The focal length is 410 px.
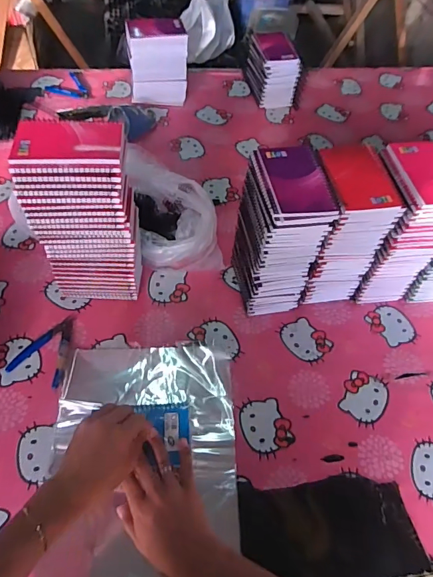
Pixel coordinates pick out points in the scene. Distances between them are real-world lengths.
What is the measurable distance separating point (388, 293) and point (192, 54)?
6.229 feet

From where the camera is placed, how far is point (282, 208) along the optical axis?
1.705 feet

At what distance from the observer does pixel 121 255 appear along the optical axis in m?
0.64

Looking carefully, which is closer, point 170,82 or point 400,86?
point 170,82

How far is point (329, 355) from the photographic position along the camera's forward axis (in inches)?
27.13

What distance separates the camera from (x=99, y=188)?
1.736 feet

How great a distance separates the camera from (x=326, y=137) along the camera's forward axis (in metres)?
1.05

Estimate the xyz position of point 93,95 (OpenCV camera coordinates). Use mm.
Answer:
(-324, -506, 1092)

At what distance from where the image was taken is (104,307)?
0.72 m

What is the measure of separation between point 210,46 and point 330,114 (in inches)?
55.12

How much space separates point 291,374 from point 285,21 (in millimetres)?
2261

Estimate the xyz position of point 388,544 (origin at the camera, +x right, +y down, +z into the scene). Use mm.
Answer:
(230, 343, 530)

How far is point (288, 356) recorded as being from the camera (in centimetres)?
68.7

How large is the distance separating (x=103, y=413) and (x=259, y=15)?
2558 mm

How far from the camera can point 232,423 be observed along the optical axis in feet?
1.98

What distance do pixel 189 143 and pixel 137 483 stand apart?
2.559ft

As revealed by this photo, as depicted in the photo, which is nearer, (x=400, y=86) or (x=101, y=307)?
(x=101, y=307)

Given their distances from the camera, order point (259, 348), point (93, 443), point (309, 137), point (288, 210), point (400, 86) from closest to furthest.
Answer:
point (93, 443) < point (288, 210) < point (259, 348) < point (309, 137) < point (400, 86)

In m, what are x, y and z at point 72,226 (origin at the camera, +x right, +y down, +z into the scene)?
(-0.203, -0.086, 0.578)

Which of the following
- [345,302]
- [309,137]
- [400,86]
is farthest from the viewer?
[400,86]

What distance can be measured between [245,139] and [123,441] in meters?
0.81

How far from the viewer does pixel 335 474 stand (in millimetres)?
579

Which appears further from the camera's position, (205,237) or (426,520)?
(205,237)
